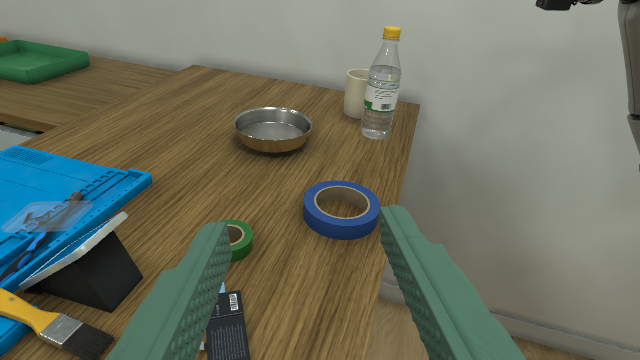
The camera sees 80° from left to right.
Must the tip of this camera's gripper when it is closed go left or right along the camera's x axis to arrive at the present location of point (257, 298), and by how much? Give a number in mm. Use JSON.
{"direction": "left", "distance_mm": 64}

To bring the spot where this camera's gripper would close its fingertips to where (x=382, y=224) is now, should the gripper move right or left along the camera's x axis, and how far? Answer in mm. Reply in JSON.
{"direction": "right", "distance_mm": 32}

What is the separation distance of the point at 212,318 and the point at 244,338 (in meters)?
0.04

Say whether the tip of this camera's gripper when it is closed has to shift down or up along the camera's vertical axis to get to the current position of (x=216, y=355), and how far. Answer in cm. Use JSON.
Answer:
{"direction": "down", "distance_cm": 14.6}

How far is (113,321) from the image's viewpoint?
0.40 m

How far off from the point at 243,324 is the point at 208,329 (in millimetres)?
35

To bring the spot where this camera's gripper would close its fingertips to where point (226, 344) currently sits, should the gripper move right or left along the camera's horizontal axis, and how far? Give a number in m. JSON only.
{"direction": "left", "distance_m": 0.086}

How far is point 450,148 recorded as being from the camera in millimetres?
1050

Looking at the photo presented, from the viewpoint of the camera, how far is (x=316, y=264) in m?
0.49

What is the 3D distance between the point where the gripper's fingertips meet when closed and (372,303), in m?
0.31

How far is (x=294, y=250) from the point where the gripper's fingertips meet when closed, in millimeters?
346

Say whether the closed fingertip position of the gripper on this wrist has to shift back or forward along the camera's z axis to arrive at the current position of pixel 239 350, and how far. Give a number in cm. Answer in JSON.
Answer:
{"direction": "forward", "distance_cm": 20.8}

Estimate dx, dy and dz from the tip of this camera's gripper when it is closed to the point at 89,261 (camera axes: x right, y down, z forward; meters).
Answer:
(-0.225, 0.060, 0.220)

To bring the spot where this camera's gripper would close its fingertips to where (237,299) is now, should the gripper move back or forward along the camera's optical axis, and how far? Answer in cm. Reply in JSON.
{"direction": "forward", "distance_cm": 25.9}

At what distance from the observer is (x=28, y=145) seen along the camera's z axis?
0.67 metres

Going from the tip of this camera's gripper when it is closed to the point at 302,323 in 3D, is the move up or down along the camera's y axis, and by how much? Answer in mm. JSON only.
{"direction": "down", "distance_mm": 131}

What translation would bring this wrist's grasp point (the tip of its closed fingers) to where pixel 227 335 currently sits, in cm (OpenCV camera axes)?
(-8.7, 13.4, 22.1)

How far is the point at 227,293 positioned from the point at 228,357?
78 mm

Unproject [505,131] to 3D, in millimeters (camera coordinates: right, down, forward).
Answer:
(475, -124, 985)

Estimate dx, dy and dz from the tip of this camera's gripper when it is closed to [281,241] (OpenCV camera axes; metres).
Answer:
(-0.045, 0.060, 0.351)
